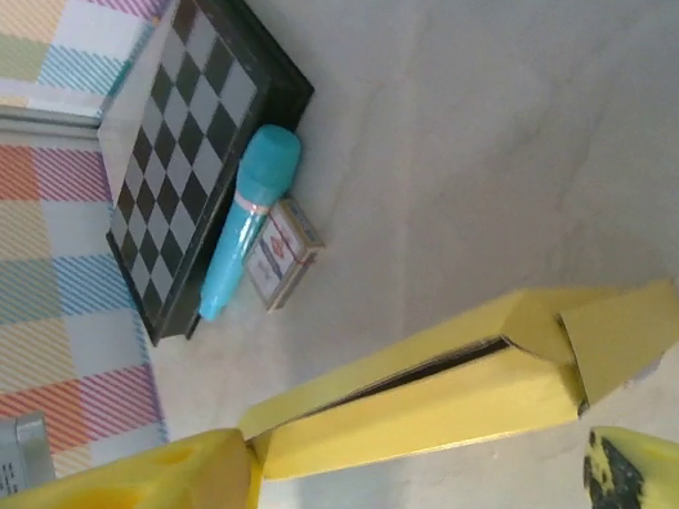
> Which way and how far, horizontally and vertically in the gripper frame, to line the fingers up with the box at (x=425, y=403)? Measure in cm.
0.5 cm right; 5.9 cm down
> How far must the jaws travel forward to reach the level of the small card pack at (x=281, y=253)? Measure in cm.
~33.0 cm
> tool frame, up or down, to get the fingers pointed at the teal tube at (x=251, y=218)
Down
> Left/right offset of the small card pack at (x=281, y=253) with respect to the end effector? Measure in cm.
11.2 cm left
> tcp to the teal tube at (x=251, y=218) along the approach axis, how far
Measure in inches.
~13.8 in
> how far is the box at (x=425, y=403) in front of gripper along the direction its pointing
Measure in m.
~0.079 m
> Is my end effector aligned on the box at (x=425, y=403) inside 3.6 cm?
No
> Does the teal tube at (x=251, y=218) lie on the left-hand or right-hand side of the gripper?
Left
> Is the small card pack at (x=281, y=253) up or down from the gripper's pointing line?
Down
